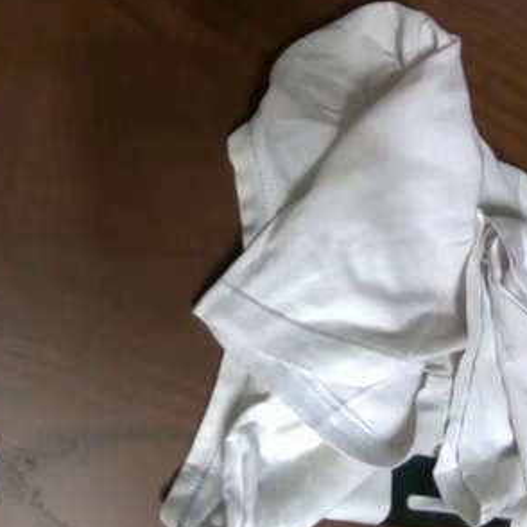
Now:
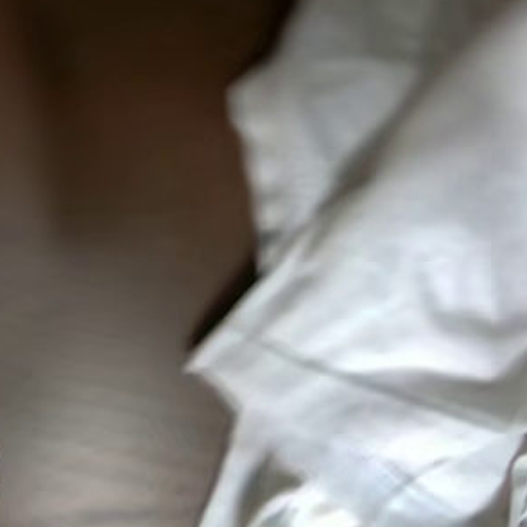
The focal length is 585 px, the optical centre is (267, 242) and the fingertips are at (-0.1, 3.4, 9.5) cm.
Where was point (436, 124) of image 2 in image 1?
[346, 157]
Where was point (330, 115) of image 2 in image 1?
[286, 154]
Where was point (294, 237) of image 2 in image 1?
[264, 228]
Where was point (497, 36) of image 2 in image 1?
[379, 110]
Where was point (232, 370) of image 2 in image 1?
[223, 313]
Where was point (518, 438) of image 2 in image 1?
[417, 368]
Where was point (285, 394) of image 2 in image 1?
[257, 331]
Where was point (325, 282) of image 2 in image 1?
[283, 254]
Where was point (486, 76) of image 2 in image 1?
[374, 131]
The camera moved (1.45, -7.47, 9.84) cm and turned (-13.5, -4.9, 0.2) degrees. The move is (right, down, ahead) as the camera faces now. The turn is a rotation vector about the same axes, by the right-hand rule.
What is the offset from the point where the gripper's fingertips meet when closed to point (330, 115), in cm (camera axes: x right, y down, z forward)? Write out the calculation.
Same point in image 1: (286, 154)
Lens distortion: small
Without the rotation = (286, 154) rotated by (13.5, 4.9, -0.2) degrees = (339, 4)
Parallax in y = 4 - 115 = -111 px
Pixels from centre = 4 - 242 = -238 px
Depth = (focal length * move down - pixels from centre * move ahead) / parallax = (585 * (-7.47) - (-238) * 9.84) / (-111) = (-4369.95 - (-2341.92)) / (-111) = -2028.03 / (-111) = 18.3 cm
Right of the camera = (x - centre x) * depth / focal length = (330 - 267) * 18.3 / 585 = 2.0 cm
Down from the camera = (y - centre y) * depth / focal length = (115 - 242) * 18.3 / 585 = -4.0 cm
From the fingertips = (right, down, depth) - fingertips = (2.0, -4.0, 18.3) - (-0.1, 3.4, 9.5) = (2.1, -7.4, 8.8) cm
Between the fingers? no
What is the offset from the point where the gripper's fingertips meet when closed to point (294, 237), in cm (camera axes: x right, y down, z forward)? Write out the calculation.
Same point in image 1: (264, 228)
Lens distortion: small
Without the rotation = (264, 228) rotated by (13.5, 4.9, -0.2) degrees = (315, 86)
Parallax in y = 86 - 237 = -151 px
Pixels from centre = 86 - 242 = -156 px
Depth = (focal length * move down - pixels from centre * move ahead) / parallax = (585 * (-7.47) - (-156) * 9.84) / (-151) = (-4369.95 - (-1535.04)) / (-151) = -2834.91 / (-151) = 18.8 cm
Right of the camera = (x - centre x) * depth / focal length = (294 - 267) * 18.8 / 585 = 0.9 cm
Down from the camera = (y - centre y) * depth / focal length = (237 - 242) * 18.8 / 585 = -0.2 cm
From the fingertips = (right, down, depth) - fingertips = (0.9, -0.2, 18.8) - (-0.1, 3.4, 9.5) = (1.0, -3.6, 9.3) cm
Between the fingers? no
